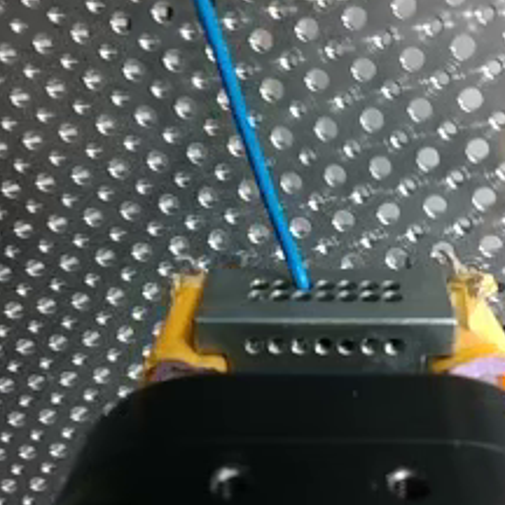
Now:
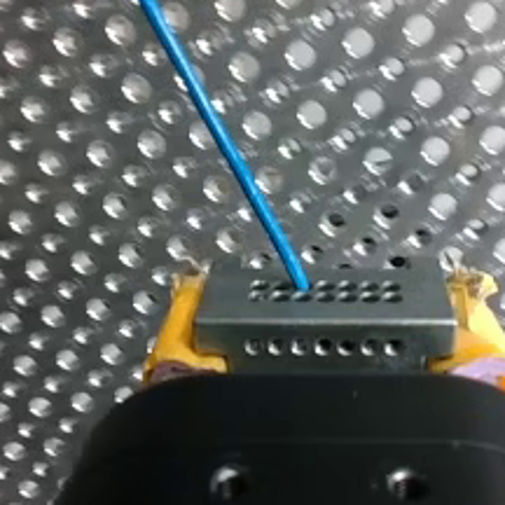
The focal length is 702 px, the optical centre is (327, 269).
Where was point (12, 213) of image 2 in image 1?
hidden
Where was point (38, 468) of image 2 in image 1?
out of view
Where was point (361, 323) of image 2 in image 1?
moved
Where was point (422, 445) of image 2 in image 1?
on the gripper
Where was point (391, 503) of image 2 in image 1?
on the gripper
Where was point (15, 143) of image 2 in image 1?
hidden
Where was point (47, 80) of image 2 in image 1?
hidden
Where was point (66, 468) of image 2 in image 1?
out of view
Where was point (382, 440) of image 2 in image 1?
on the gripper
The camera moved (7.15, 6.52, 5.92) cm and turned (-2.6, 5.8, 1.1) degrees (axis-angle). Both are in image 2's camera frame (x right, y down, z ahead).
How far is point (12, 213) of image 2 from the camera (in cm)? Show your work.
In image 1: hidden, so can't triangulate
Depth ≈ 27.3 cm
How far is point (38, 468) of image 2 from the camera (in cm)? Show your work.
In image 1: out of view, so can't triangulate
Depth ≈ 31.0 cm
